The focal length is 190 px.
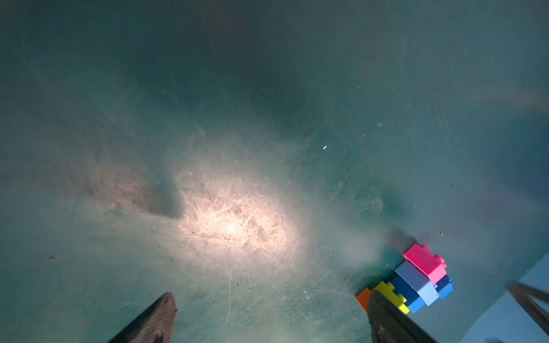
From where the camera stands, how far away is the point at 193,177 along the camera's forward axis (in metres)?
0.110

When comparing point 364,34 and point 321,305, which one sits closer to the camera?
point 364,34

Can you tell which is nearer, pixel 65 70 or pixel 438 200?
pixel 65 70

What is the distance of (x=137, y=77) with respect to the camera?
0.084 meters

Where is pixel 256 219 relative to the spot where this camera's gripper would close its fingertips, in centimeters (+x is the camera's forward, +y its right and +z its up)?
(4.3, -1.1, 2.4)

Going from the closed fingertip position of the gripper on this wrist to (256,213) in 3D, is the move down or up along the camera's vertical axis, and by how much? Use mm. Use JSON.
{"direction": "up", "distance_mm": 29}

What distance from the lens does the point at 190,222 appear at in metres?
0.122

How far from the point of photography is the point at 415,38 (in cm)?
11.5

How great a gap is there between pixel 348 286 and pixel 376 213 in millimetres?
95

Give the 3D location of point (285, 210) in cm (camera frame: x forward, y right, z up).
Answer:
(14.3, 1.0, -2.1)

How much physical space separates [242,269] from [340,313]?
6.68 inches

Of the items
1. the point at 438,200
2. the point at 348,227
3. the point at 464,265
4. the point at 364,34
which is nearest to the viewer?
the point at 364,34

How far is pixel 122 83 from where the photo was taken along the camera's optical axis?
83 mm

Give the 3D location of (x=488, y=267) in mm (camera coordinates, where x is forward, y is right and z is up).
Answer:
(361, 410, -153)

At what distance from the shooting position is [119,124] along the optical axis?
0.089 metres

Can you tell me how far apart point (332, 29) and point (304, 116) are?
4.2cm

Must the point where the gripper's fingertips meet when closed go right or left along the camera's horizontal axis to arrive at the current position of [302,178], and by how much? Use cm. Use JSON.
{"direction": "right", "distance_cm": 2.2}

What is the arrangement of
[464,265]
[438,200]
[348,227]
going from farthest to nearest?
[464,265], [438,200], [348,227]

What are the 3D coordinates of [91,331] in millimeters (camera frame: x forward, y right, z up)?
(136, -128, -100)

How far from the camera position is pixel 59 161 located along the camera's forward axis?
0.088 metres

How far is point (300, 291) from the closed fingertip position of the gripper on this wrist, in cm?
11.9

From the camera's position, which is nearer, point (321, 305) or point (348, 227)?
point (348, 227)

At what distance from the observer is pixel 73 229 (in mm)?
102

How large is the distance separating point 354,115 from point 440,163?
0.114 m

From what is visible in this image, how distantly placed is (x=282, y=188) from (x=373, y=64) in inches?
3.54

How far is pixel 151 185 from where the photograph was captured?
10.5 cm

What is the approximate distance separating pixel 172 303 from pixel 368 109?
15.3cm
